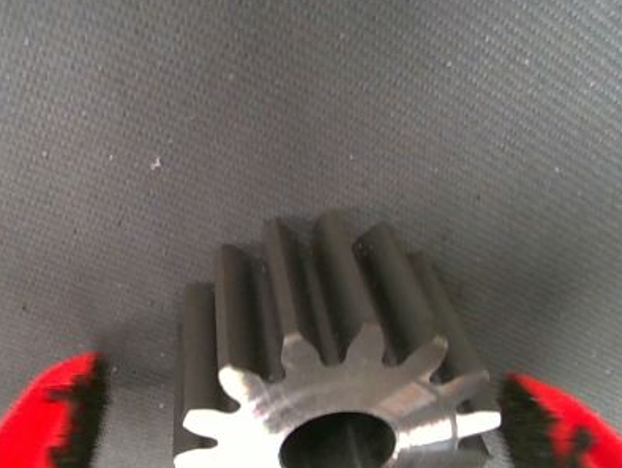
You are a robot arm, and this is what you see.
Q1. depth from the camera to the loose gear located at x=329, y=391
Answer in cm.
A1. Maybe 7.4 centimetres.

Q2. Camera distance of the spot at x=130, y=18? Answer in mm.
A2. Roughly 69 millimetres.

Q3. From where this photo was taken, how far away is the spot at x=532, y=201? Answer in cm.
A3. I'd say 9.2 centimetres.

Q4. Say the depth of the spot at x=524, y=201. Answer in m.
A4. Maybe 0.092 metres.

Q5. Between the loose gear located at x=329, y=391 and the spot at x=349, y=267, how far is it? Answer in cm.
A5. Estimated: 1.6 centimetres.

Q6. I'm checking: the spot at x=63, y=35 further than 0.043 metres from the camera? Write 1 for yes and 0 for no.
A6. 1

